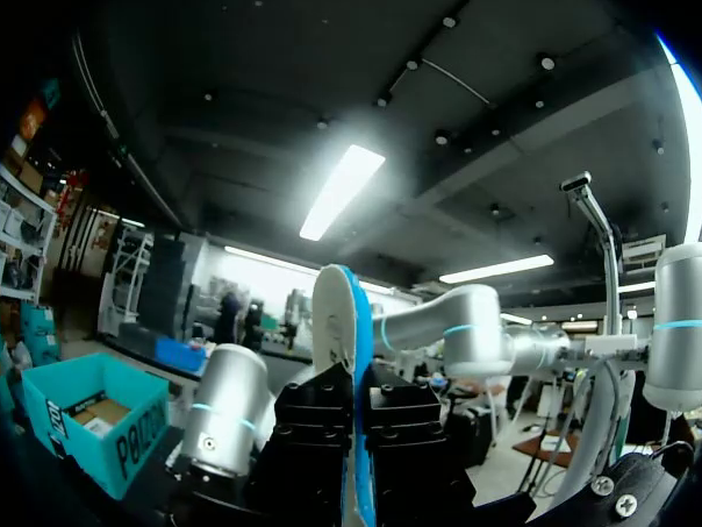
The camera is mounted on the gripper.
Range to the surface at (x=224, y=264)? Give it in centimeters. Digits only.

429.1

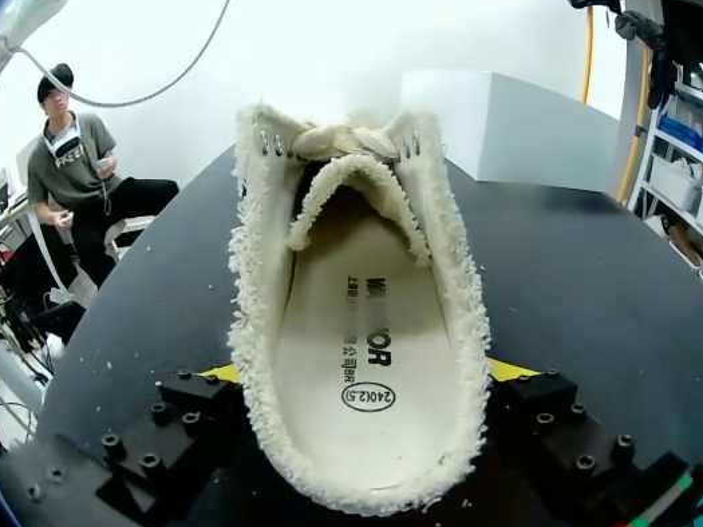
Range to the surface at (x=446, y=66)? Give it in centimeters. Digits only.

108.2

